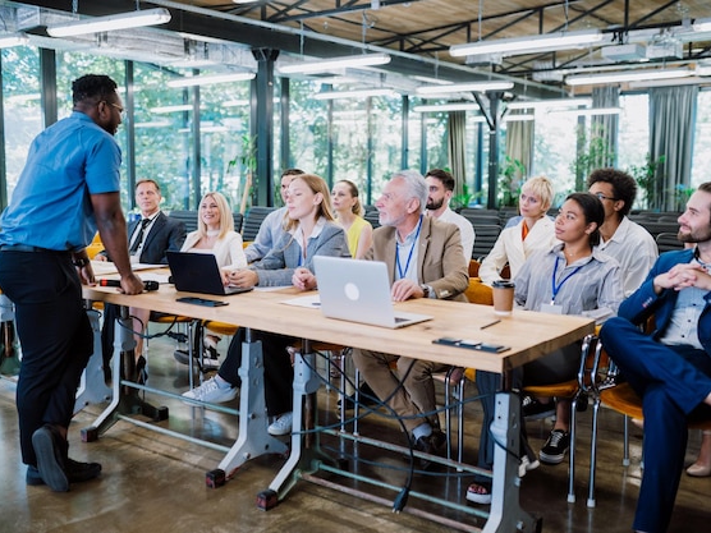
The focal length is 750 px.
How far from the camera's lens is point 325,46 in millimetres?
10713

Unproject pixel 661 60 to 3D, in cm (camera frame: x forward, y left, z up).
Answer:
(1292, -525, 353)

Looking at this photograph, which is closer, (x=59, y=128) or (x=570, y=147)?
(x=59, y=128)

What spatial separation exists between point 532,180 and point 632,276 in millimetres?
1109

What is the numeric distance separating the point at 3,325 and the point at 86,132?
1988 millimetres

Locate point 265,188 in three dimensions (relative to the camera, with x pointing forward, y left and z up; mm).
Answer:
(10045, 1212, 1048)

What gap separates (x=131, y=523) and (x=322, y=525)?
2.28ft

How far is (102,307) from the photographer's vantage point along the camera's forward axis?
4928 mm

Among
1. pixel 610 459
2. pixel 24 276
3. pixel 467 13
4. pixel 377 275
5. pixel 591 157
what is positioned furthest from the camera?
pixel 591 157

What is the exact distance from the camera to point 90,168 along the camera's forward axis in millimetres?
2908

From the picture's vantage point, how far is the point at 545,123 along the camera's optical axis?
1809cm

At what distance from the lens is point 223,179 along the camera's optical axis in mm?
12273

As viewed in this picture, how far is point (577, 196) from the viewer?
11.2 ft

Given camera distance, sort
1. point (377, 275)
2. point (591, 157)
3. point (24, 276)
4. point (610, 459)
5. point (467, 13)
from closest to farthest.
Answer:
1. point (377, 275)
2. point (24, 276)
3. point (610, 459)
4. point (467, 13)
5. point (591, 157)

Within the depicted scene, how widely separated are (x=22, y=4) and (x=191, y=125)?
472 cm

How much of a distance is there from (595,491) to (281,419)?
1440mm

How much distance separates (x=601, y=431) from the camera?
3870mm

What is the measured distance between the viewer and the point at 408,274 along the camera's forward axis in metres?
3.46

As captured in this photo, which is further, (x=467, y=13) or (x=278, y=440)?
(x=467, y=13)

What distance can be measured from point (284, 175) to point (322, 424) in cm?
271

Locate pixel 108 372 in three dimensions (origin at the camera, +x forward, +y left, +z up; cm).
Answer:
(481, 160, -69)

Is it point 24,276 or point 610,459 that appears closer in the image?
point 24,276

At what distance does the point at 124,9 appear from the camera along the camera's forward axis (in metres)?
7.91
